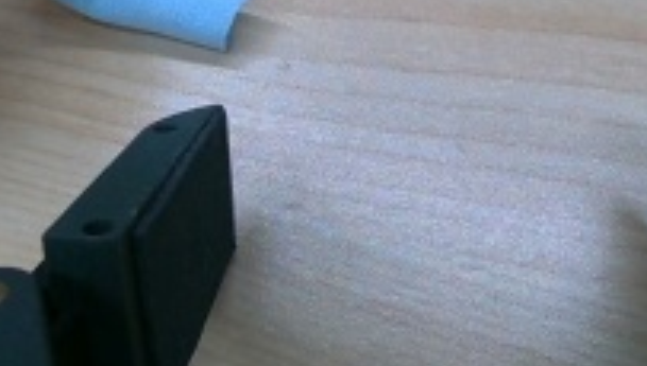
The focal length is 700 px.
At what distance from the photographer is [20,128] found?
119 millimetres

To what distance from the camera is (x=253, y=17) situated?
0.125 m

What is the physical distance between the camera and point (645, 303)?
97mm

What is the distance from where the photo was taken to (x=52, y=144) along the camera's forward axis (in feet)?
0.385

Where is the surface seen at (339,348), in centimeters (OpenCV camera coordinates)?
(0.3, 2.3, 9.9)

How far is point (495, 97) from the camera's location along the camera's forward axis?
113mm

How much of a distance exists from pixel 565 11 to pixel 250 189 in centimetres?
6.4

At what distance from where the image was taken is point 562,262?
101 millimetres

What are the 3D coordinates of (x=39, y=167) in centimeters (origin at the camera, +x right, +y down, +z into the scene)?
(-4.5, -0.3, 11.6)

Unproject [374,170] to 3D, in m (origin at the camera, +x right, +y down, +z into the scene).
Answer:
(0.008, -0.002, 0.110)

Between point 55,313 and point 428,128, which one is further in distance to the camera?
point 428,128

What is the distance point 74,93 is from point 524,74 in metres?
0.076

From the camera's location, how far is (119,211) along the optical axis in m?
0.066

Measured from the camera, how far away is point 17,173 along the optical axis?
0.380 ft

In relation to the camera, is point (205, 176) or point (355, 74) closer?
point (205, 176)

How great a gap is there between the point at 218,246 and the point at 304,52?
4.5 centimetres

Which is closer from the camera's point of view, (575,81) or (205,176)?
(205,176)

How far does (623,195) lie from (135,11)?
85 mm

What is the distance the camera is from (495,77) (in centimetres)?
11.5

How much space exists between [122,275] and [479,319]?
0.054m
